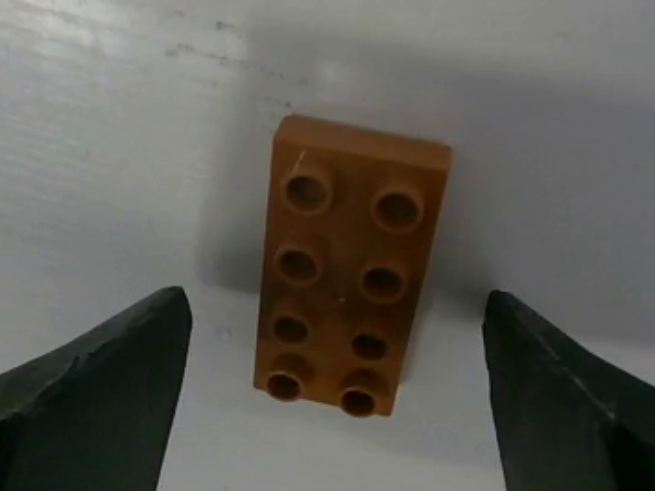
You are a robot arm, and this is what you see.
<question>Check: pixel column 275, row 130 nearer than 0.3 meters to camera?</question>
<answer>Yes.</answer>
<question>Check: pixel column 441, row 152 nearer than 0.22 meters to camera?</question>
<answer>Yes.</answer>
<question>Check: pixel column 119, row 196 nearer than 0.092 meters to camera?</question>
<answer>No.</answer>
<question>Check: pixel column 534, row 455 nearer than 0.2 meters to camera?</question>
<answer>Yes.</answer>
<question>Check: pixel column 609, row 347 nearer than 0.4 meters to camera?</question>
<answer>Yes.</answer>
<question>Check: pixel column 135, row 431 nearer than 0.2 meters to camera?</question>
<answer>Yes.</answer>
